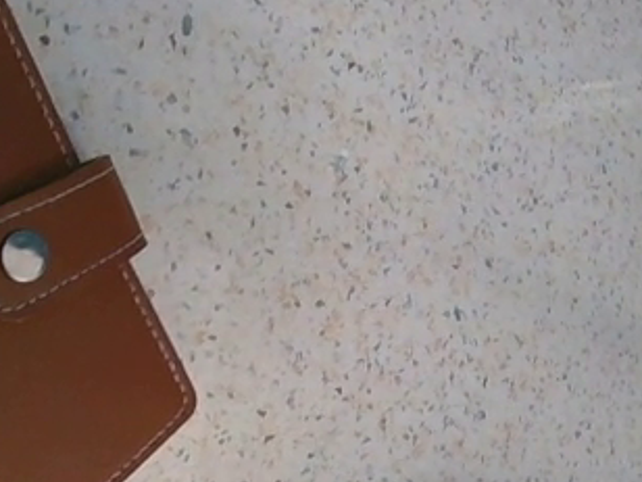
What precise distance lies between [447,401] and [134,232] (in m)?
0.14

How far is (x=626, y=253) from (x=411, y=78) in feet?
0.53

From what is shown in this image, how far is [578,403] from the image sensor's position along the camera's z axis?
0.34m

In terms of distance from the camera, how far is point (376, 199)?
25.8 centimetres

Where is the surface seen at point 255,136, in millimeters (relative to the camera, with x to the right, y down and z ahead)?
(-18, -28, 224)

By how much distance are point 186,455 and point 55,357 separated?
0.06 meters

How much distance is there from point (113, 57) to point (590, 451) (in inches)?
10.27

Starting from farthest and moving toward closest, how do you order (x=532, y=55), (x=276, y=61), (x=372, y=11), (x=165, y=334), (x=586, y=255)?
1. (x=586, y=255)
2. (x=532, y=55)
3. (x=372, y=11)
4. (x=276, y=61)
5. (x=165, y=334)

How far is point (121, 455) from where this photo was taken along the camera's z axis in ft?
0.54

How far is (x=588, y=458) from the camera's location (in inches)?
13.66

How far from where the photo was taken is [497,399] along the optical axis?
30.0 centimetres

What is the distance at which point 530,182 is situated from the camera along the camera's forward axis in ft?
1.06

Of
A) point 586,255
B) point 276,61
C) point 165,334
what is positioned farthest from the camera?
point 586,255

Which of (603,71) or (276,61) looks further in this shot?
(603,71)

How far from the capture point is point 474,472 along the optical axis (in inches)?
11.32

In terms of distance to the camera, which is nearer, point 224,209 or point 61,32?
point 61,32

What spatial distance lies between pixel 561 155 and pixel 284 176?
6.10 inches

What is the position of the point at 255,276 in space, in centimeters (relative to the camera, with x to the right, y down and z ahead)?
(-1.8, 1.0, 22.0)

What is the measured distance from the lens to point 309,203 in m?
0.24

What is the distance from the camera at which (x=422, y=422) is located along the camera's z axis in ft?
0.88

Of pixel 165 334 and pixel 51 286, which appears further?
pixel 165 334

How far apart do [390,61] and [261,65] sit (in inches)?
2.21

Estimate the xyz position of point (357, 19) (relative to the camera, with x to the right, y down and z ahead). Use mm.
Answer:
(10, -66, 257)
